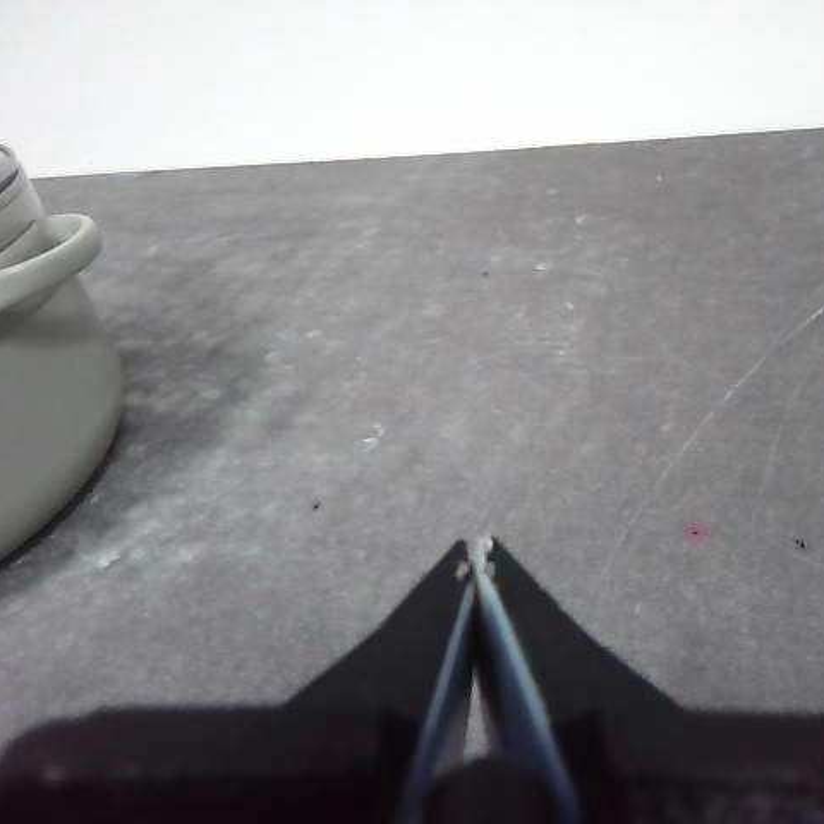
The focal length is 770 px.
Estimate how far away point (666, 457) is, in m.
0.34
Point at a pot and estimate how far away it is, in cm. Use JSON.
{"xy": [19, 364], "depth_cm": 30.1}
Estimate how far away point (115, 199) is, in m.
0.77
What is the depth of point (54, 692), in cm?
27.0
